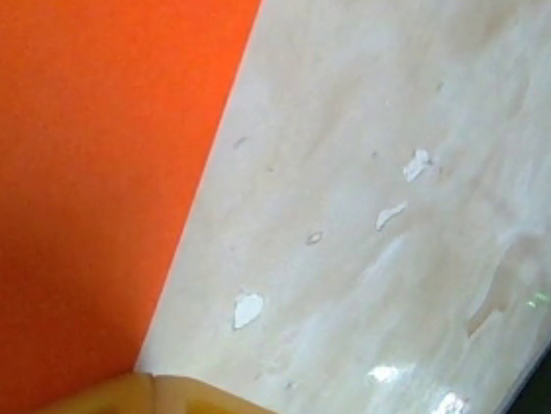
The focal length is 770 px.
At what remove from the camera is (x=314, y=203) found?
115 millimetres

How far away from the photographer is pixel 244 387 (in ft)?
0.39

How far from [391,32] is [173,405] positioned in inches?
2.43

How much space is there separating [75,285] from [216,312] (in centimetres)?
3.2

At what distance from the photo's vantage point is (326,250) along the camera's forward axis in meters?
0.12

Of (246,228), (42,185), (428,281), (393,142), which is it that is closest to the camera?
(42,185)

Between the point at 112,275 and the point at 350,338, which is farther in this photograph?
the point at 350,338

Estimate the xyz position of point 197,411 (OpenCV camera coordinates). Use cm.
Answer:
(-0.9, 2.2, 8.5)

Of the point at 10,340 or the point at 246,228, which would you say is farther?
the point at 246,228

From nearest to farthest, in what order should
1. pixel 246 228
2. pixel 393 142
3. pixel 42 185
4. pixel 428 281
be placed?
pixel 42 185
pixel 246 228
pixel 393 142
pixel 428 281

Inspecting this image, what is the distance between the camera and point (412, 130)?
13.4cm

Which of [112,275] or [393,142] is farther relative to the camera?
[393,142]

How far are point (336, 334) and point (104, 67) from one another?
3.40 inches

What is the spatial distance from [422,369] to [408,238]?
0.180ft

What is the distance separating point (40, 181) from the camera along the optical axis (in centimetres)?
6.5

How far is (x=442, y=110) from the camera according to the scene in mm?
142

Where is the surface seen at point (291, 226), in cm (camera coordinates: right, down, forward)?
(0.2, 0.3, 11.1)

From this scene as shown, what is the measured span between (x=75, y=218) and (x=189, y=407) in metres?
0.03

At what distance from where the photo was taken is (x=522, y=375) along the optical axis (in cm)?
31.3

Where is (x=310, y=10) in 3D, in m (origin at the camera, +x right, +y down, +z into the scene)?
(0.004, -0.024, 0.094)

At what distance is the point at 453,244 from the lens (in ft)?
0.58

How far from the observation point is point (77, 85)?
6.4 centimetres

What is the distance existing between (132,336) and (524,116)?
12.6cm
